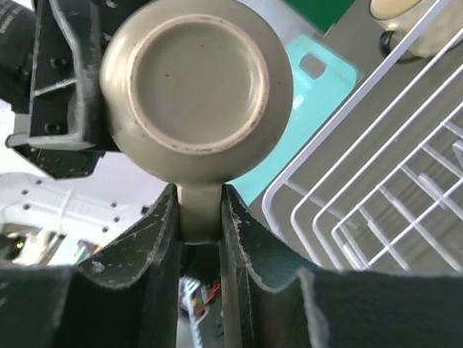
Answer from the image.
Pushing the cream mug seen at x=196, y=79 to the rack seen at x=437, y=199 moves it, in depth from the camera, farther
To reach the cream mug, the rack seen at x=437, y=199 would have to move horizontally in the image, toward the left.
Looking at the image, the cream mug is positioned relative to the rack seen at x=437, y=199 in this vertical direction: up.
